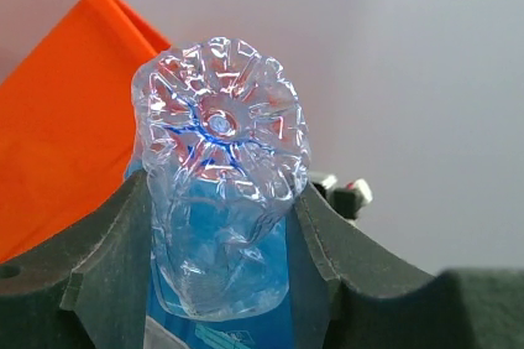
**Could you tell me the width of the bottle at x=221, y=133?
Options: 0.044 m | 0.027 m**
0.044 m

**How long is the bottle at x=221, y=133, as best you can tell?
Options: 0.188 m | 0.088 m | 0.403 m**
0.088 m

